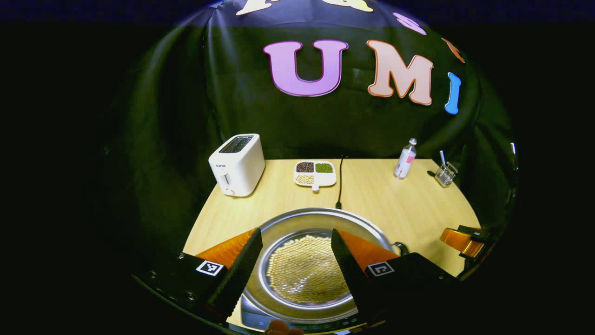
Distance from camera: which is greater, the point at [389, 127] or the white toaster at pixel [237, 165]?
the point at [389, 127]
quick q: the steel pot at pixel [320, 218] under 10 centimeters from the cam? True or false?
false
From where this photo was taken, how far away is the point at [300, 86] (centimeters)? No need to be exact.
49 centimeters
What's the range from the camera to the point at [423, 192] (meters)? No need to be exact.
0.44 meters
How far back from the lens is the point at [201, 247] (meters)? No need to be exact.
0.31 meters
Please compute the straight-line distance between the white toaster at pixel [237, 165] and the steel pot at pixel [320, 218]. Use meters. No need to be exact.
0.28 meters
